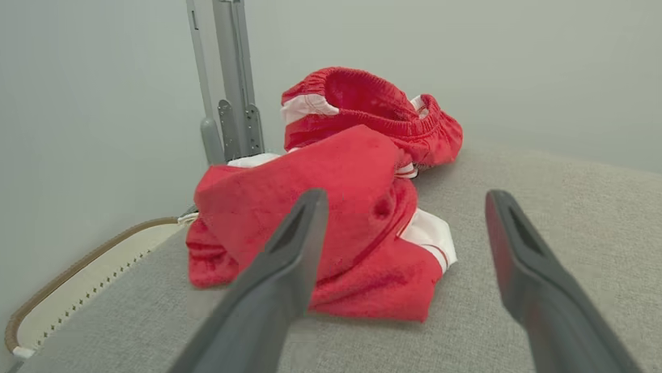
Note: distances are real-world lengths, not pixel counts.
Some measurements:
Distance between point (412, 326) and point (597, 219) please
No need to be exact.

8 inches.

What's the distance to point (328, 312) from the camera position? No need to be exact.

10 inches.

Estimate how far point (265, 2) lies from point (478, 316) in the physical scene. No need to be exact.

29 inches.

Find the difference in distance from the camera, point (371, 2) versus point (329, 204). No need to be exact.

19 inches.

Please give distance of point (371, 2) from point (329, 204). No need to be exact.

24 inches.

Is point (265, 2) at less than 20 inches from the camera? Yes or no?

No.

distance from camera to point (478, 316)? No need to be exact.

10 inches.

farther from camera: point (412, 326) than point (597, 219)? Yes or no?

No.

